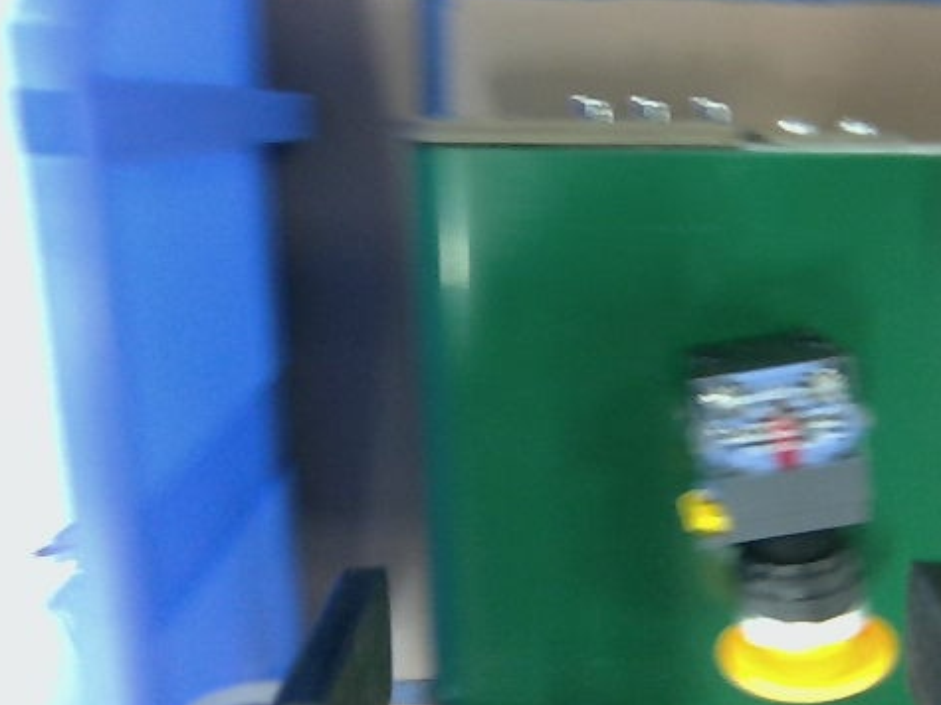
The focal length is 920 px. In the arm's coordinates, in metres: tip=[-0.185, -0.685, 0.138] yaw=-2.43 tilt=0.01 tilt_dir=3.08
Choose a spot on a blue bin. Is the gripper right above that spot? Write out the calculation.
Blue bin: at (149, 117)
Going straight down, the gripper lands at: (618, 457)
Offset right in the picture ~ -0.096 m
Offset up in the picture ~ 0.086 m
Picture right, in the arm's axes = (cos(yaw), sin(yaw)) = (cos(-2.43), sin(-2.43)) = (-0.757, -0.653)
Picture up, in the arm's axes = (-sin(yaw), cos(yaw)) = (0.653, -0.757)
Move = offset right * picture right + offset up * picture up = -0.096 * (-0.757, -0.653) + 0.086 * (0.653, -0.757) = (0.129, -0.002) m
Goal = tip + move = (-0.185, -0.685) + (0.129, -0.002) = (-0.056, -0.687) m
Length of the move = sqrt(0.129**2 + (-0.002)**2) = 0.129 m
Lined up (within 0.02 m)? 0.129 >= 0.02, so no
